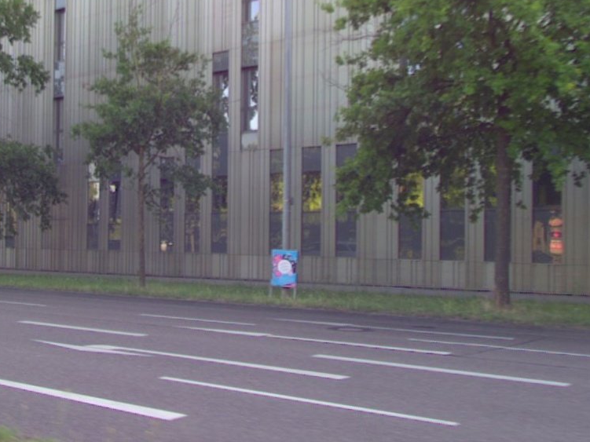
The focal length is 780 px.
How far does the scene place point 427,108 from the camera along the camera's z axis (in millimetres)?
15898

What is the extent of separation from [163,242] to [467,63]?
1780cm

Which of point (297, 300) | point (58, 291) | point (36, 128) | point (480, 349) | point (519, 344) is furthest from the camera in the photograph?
point (36, 128)

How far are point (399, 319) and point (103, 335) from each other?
6703mm

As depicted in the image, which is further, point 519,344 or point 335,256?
point 335,256

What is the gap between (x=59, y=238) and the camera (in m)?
33.7

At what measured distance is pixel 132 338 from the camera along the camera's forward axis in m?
11.7

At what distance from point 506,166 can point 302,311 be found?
274 inches

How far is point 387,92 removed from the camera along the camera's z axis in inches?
697

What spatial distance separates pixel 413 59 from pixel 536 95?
2.72 meters

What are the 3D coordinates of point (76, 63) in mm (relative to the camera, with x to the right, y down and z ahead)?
(-9554, -6728, 33339)

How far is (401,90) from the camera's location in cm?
1620

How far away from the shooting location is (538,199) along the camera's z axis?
23.7 m

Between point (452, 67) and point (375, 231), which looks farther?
point (375, 231)

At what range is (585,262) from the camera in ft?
74.8

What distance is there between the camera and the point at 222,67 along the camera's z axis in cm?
2930

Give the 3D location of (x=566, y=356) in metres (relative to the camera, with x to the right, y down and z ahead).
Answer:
(3.66, 1.81, 11.66)

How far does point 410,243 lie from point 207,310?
8749mm

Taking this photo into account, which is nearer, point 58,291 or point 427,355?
point 427,355

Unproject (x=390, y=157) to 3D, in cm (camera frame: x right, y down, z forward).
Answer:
(208, -139, 1829)

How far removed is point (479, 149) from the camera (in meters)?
24.4

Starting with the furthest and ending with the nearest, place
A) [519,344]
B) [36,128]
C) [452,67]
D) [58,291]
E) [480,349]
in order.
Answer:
[36,128] > [58,291] > [452,67] > [519,344] > [480,349]

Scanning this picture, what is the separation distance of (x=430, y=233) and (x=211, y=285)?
6.86 metres
